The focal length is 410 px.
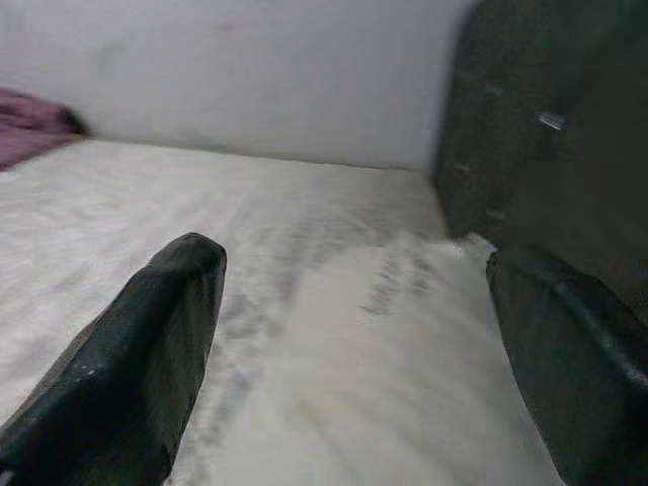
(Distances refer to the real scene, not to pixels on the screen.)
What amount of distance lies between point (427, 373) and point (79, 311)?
57.8 cm

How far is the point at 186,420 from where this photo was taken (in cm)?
8.2

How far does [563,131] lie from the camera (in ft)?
1.544

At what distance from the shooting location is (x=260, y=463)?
1.016 ft

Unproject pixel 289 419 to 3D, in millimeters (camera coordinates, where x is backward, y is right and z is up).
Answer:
(-339, -30, -149)

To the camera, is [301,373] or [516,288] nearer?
[516,288]

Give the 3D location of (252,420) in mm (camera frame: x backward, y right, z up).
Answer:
(-341, -61, -151)

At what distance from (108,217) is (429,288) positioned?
31.31 inches

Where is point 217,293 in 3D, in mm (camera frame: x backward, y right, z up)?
(-98, -26, -13)

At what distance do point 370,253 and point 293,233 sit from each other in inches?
14.03

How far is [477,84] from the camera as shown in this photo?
86.2cm

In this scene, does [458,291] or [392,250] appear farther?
[392,250]

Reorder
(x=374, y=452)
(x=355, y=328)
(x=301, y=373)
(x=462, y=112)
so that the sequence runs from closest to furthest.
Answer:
(x=374, y=452) → (x=301, y=373) → (x=355, y=328) → (x=462, y=112)

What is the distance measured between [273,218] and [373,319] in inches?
23.89

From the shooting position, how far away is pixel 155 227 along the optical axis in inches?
36.45

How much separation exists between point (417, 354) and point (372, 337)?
2.05 inches

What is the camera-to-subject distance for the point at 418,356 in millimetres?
387

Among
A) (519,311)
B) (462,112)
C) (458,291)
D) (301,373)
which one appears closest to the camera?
(519,311)

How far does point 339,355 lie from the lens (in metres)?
0.398

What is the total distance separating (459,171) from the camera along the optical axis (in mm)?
920

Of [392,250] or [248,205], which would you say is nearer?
[392,250]

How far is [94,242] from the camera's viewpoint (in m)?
0.857
